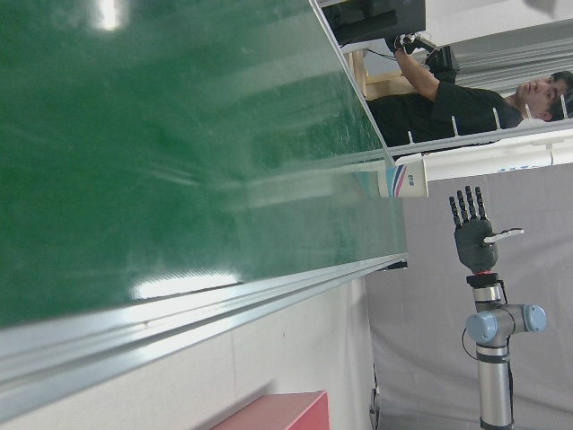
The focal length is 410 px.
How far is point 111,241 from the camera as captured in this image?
11.8cm

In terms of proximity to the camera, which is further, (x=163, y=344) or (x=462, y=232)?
(x=462, y=232)

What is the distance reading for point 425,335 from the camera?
1573 mm

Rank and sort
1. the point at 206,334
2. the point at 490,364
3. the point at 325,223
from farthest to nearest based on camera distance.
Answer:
the point at 490,364 > the point at 325,223 > the point at 206,334

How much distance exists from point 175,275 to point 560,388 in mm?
1701

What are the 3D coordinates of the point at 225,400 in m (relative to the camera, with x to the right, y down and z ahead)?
(-0.081, 0.249, 0.555)

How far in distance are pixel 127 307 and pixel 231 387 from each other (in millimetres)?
498

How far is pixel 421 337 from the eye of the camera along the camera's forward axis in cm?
157.7

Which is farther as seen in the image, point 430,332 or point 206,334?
point 430,332

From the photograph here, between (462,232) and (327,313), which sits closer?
(327,313)

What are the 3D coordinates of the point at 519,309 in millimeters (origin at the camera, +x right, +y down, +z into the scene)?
(638, 258, 1130)

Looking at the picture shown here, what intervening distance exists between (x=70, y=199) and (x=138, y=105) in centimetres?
4.1

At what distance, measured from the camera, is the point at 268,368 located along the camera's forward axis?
0.696m

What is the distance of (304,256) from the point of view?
27.9cm

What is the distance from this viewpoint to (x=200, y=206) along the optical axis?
159 millimetres

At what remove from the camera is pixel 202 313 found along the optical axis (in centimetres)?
15.3

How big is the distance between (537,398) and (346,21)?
1398 millimetres

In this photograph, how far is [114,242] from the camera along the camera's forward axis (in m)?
0.119

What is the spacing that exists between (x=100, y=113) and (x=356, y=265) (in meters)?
0.390

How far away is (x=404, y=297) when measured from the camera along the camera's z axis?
1.605 m

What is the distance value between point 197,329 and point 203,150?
0.069 meters

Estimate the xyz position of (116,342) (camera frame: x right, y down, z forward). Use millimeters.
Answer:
(-48, 36, 117)

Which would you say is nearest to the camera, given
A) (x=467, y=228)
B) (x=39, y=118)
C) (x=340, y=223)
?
(x=39, y=118)
